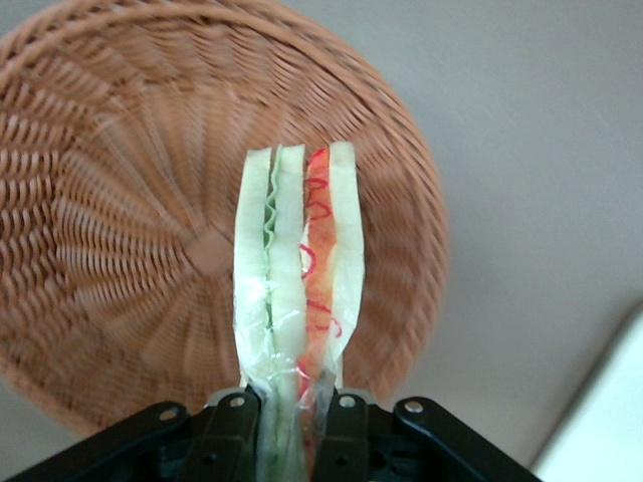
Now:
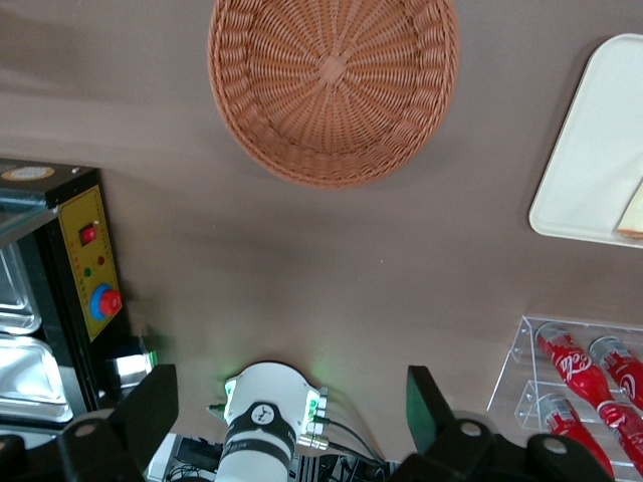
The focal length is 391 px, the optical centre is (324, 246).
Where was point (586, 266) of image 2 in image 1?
out of view
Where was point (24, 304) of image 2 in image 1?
out of view
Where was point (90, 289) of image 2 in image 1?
out of view
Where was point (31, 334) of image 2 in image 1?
out of view
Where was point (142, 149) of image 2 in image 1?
out of view
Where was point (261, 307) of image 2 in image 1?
out of view
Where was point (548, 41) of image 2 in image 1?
[570, 275]
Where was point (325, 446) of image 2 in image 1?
out of view
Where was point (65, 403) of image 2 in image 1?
out of view
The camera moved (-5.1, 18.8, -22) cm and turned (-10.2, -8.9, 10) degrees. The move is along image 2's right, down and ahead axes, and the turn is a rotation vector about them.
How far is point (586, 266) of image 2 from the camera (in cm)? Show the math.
Match in image 1: out of view, so can't triangulate
Estimated depth ≈ 60.5 cm
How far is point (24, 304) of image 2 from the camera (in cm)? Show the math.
Match in image 1: out of view, so can't triangulate
Estimated depth ≈ 57.1 cm
